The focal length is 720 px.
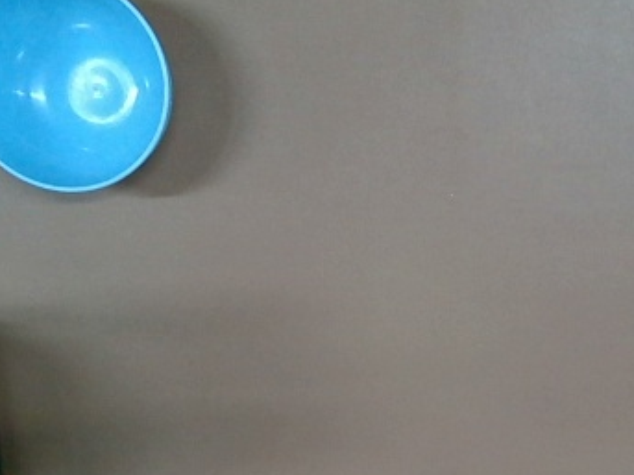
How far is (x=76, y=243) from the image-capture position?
1.818ft

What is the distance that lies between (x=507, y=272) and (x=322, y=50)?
205 millimetres

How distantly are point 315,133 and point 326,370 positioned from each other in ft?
0.575

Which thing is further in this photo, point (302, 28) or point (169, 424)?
point (169, 424)

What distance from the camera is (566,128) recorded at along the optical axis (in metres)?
0.504

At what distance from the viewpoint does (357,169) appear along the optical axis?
0.524 metres

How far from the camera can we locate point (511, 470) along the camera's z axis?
1.761 feet

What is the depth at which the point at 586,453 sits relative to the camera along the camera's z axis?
528mm

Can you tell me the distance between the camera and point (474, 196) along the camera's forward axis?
0.517 metres

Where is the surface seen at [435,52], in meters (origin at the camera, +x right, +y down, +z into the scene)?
(0.084, -0.128, 0.509)

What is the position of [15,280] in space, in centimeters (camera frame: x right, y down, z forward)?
(-22.0, 3.3, 56.3)

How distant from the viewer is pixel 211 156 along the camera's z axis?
0.536 metres

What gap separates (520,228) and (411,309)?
101 mm

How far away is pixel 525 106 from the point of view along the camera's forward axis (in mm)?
505

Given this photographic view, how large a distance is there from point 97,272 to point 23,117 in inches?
4.58

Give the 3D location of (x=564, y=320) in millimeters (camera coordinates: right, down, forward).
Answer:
(187, 62, 519)

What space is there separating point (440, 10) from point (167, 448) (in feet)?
1.261

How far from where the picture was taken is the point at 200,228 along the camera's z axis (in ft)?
1.779

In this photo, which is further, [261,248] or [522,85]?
[261,248]

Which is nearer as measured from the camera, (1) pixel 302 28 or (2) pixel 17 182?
(1) pixel 302 28

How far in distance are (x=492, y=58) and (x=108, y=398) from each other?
38.2cm
